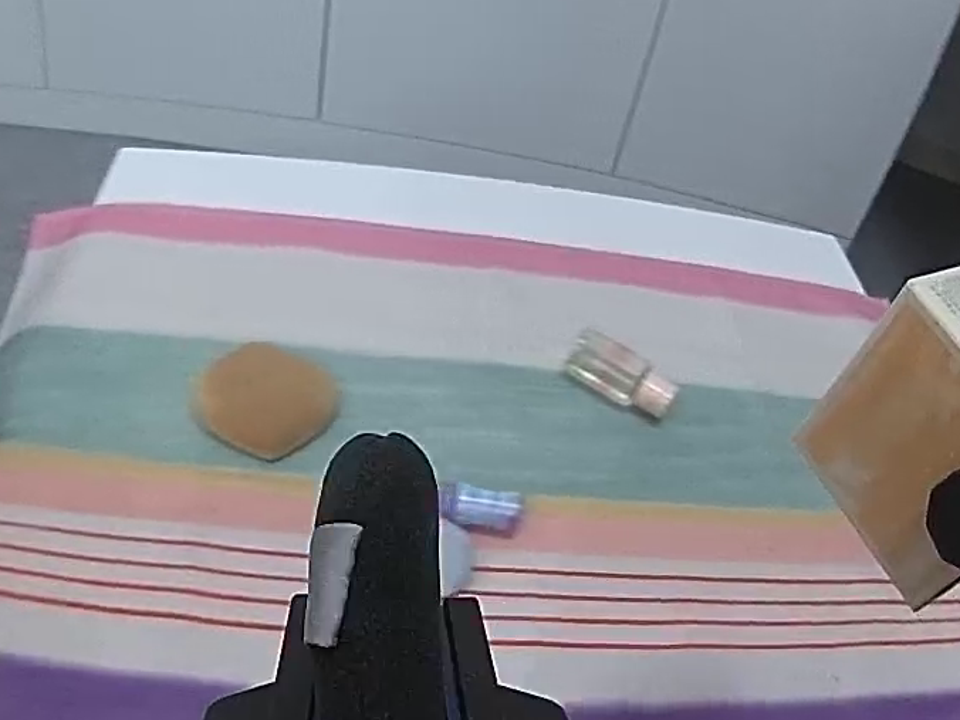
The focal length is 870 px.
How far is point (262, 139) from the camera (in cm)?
135.7
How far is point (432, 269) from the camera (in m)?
0.52
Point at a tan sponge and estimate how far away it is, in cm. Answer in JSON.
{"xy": [262, 399], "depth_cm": 41.8}
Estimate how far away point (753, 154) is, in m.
1.22
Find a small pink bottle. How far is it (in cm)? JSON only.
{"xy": [618, 375], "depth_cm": 45.1}
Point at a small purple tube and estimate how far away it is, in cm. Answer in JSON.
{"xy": [484, 503], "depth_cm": 38.6}
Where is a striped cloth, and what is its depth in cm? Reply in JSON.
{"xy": [732, 707], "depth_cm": 34.6}
